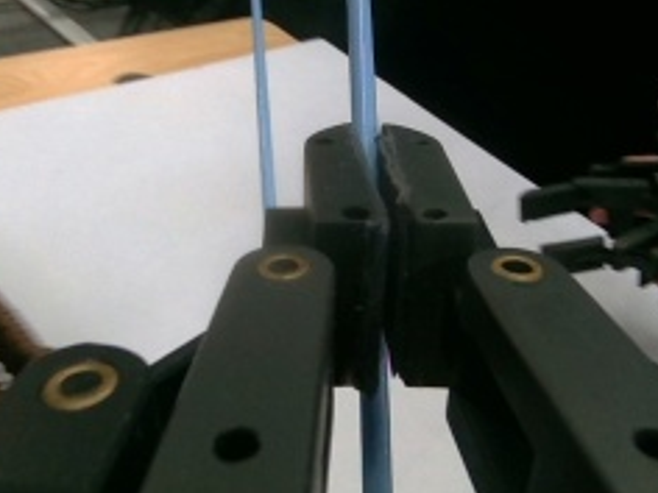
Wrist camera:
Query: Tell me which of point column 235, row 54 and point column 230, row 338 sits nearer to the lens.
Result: point column 230, row 338
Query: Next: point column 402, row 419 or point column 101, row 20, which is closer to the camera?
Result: point column 402, row 419
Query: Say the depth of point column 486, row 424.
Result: 7.9 centimeters
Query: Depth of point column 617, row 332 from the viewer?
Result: 6.8 centimeters
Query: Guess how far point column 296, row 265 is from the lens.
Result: 8.1 centimeters
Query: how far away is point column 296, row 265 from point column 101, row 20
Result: 212.0 centimeters
